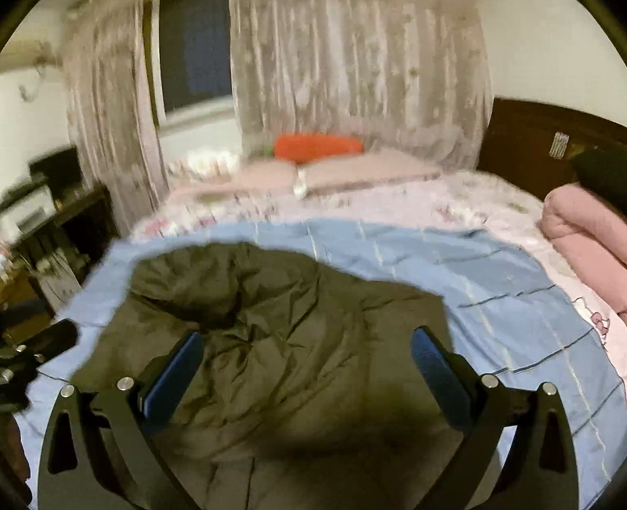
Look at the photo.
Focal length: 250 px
Relative to the camera, the spot at x=371, y=184 sits at a depth of 1.071m.
Going straight from the spot at x=123, y=215 to the spot at x=443, y=321 covers 1.897m.
The distance from the camera to the spot at x=143, y=123 minus the distance to the spot at x=361, y=456 comes out to 0.945m.
